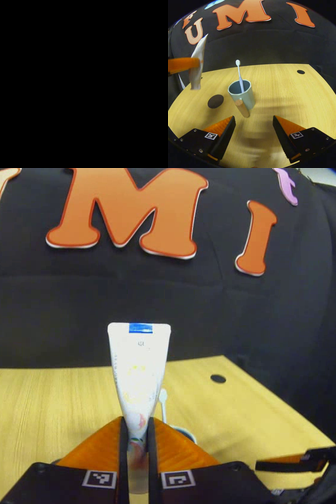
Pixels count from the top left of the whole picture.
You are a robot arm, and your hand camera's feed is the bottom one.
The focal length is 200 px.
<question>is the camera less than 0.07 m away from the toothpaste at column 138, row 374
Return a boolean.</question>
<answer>False</answer>
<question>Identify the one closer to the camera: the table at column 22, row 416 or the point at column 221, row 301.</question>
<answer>The table at column 22, row 416</answer>
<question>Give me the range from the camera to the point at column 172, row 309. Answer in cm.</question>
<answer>Approx. 57.7 cm</answer>
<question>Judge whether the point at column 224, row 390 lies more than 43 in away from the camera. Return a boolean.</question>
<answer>False</answer>
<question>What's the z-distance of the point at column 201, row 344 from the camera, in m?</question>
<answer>Approx. 0.718 m</answer>
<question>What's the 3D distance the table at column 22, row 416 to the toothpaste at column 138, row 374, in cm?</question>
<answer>Approx. 44.0 cm</answer>
